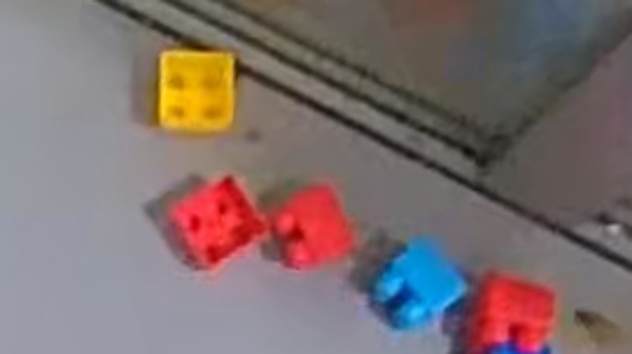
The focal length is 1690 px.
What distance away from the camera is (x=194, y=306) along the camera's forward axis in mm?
469

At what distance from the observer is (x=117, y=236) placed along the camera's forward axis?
0.47 meters

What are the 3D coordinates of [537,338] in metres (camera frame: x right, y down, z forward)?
(0.060, 0.044, 0.464)

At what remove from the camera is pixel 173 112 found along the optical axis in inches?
18.65

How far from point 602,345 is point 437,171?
0.226 ft

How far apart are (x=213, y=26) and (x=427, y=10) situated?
0.205 ft

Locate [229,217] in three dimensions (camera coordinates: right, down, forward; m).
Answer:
(-0.024, 0.011, 0.469)

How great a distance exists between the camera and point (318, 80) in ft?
1.61

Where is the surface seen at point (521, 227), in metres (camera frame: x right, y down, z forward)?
(0.059, 0.015, 0.490)

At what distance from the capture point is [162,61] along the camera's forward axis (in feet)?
1.55

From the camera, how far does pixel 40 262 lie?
0.46 metres

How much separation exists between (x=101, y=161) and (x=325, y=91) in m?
0.07

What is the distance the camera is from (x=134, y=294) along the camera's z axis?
0.47 metres

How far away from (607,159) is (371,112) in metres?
0.07

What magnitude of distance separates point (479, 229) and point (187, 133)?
0.09 m

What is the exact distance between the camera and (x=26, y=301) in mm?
461

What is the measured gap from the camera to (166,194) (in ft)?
1.55

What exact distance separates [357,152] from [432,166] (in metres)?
0.02
